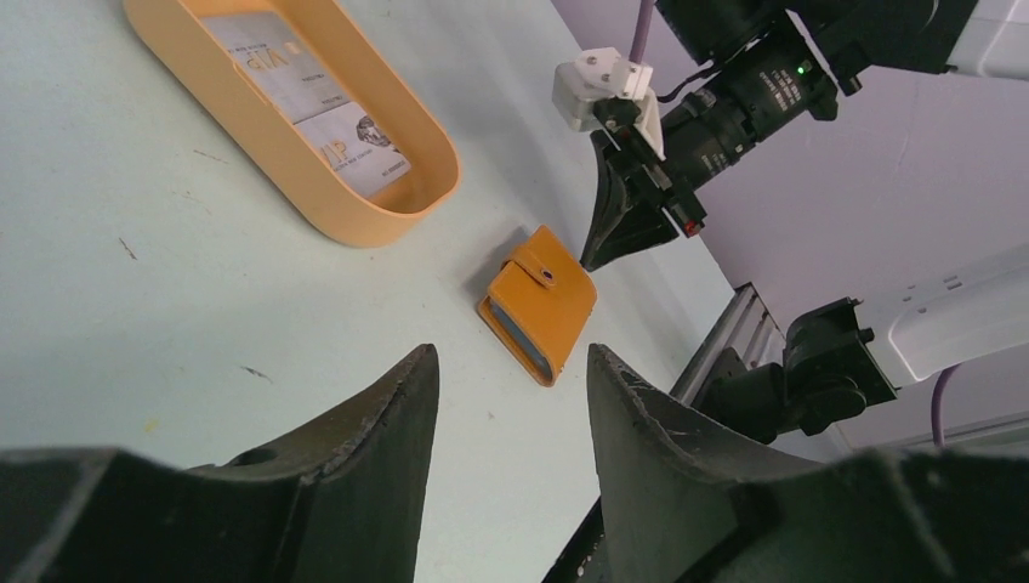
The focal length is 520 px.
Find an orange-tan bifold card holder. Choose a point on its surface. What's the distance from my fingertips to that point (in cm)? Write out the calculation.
Where the fingertips would meet: pixel (511, 355), depth ~ 14.9 cm
Orange-tan bifold card holder: pixel (541, 296), depth ~ 36.1 cm
Ahead = object depth - fingertip depth = 36.1 - 14.9 = 21.2 cm
Right of the fingertips ~ 1.9 cm
Down from the fingertips ~ -1.5 cm
Total distance = sqrt(ahead**2 + right**2 + down**2) = sqrt(21.2**2 + 1.9**2 + (-1.5)**2) = 21.3 cm
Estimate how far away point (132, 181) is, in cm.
22.6
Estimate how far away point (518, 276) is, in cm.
35.4
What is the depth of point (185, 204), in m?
0.24
